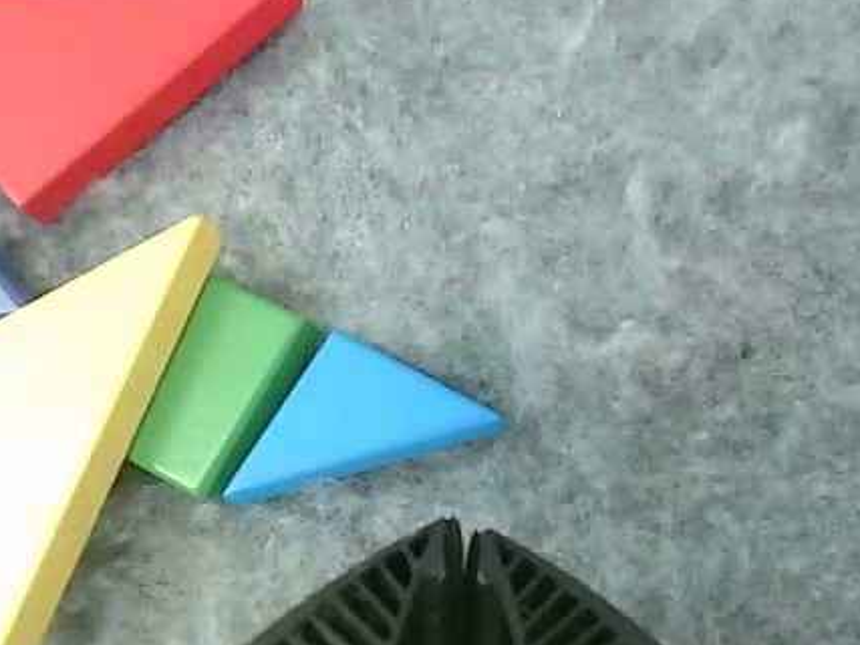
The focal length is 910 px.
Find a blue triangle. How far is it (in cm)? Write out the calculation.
Pixel: (353, 416)
Endpoints: (329, 336), (366, 470)
Span in pixels = √((366 − 329)² + (470 − 336)²) = 139 px
Real span ≈ 2.4 cm
Distance = focal length × real span / span in pixels = 910 × 2.4 / 139 = 15.7 cm
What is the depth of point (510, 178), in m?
0.167
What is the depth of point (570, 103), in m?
0.168
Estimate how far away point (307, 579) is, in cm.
15.4
